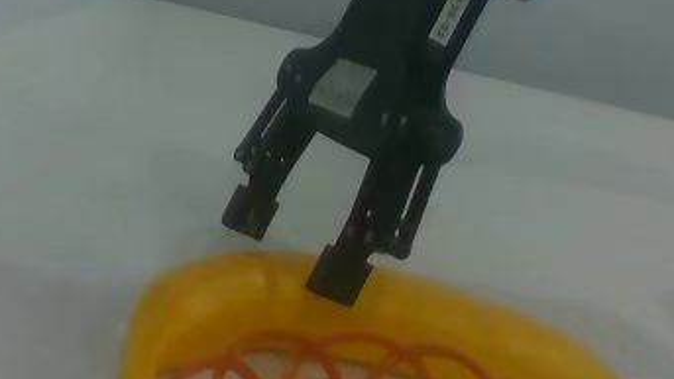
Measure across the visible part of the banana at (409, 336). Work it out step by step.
Real size ~ 17.6 cm
Opposite edges: (128, 327), (576, 342)
Size in the image = sqrt((576 - 128)**2 + (342 - 327)**2) = 448 px
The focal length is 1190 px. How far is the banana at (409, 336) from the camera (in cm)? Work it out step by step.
Depth = focal length * real size / size in the image = 1190 * 17.6 / 448 = 46.8 cm
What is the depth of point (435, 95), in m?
0.448
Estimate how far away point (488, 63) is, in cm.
101.4
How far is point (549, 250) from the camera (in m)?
0.607
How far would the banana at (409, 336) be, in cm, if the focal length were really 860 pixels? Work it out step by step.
Depth = focal length * real size / size in the image = 860 * 17.6 / 448 = 33.8 cm
